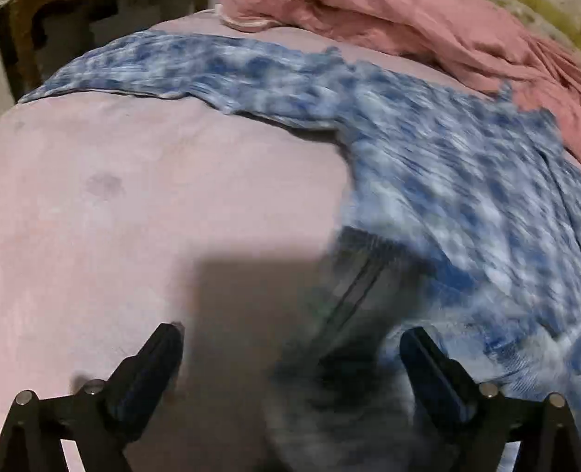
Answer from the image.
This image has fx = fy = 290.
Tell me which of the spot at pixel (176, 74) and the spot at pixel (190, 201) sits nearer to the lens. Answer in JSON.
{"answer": "spot at pixel (190, 201)"}
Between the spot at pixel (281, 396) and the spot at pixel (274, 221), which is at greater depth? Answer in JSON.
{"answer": "spot at pixel (274, 221)"}
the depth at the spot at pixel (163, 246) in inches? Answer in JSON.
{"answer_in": 5}
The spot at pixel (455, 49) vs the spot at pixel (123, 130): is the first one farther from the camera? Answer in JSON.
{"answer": true}
